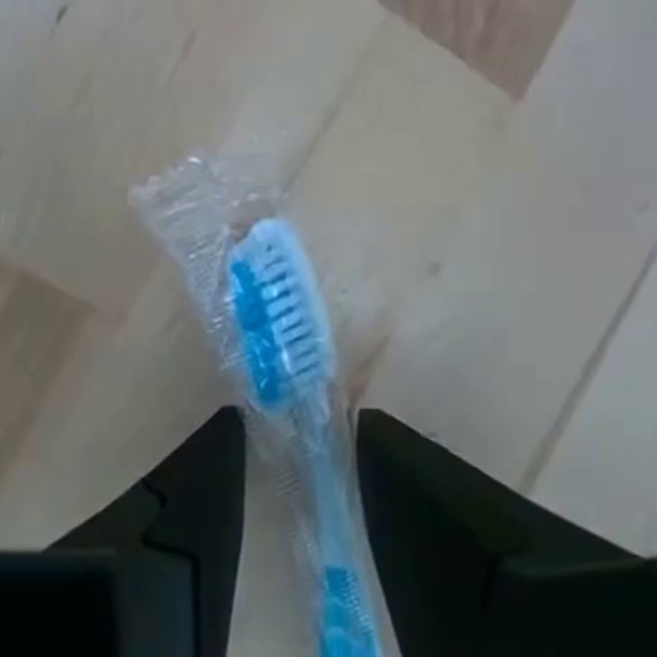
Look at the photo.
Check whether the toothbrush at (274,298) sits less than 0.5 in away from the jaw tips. no
